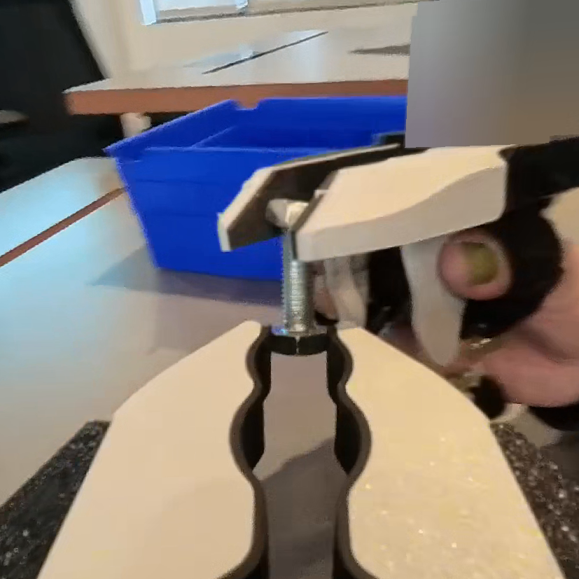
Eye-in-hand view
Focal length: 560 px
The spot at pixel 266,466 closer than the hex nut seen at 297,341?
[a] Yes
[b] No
b

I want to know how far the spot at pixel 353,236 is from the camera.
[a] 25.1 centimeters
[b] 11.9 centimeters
b

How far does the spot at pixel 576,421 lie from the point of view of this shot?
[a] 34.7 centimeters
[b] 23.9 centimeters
b

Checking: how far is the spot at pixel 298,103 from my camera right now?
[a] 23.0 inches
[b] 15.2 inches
a

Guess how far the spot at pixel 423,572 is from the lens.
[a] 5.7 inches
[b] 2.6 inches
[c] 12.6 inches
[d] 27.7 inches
b

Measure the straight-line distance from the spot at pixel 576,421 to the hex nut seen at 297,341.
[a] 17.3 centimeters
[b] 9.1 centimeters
a

